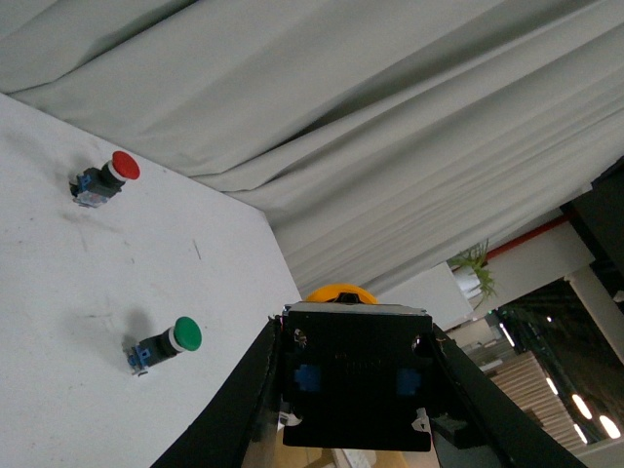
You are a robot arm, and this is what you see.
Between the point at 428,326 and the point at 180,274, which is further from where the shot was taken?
the point at 180,274

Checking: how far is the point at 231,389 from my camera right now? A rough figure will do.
7 cm

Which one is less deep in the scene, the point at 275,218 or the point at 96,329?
the point at 96,329

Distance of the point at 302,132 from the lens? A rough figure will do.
73 cm

